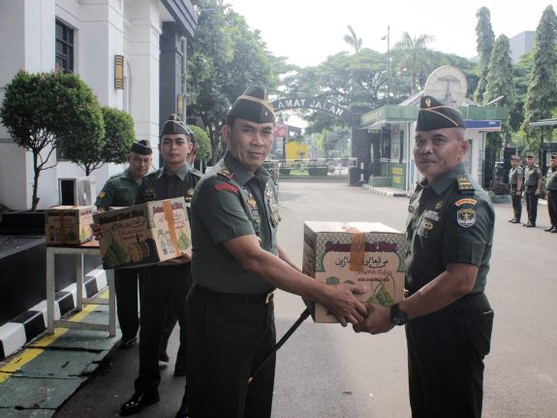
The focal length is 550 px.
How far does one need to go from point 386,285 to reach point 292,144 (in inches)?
2203

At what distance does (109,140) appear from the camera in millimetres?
8153

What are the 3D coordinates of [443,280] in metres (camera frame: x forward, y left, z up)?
(2.36, -0.71, -0.31)

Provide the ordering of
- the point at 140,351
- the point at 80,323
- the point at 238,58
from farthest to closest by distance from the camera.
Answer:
the point at 238,58 → the point at 80,323 → the point at 140,351

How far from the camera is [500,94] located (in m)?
35.1

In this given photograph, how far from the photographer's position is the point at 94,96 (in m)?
6.68

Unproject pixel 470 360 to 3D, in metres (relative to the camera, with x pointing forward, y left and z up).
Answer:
(2.42, -0.84, -0.66)

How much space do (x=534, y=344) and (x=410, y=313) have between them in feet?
10.4

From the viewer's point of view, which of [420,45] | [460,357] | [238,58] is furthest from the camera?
[420,45]

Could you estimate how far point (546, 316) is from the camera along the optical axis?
19.4 feet

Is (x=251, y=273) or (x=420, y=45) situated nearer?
(x=251, y=273)

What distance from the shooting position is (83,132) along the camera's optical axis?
6.34 metres

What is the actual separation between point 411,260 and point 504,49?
3636 centimetres

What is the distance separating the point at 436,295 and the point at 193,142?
3.26 m

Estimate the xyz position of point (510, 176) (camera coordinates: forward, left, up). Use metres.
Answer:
(15.51, -6.57, 0.90)

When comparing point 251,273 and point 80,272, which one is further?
point 80,272

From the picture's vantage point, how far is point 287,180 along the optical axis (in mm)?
37051

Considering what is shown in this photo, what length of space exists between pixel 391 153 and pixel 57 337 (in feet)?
83.1

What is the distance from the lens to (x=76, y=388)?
156 inches

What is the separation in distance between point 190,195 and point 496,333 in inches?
129

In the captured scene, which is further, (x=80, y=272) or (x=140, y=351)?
(x=80, y=272)

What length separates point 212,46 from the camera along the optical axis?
2235 centimetres

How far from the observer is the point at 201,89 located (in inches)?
981
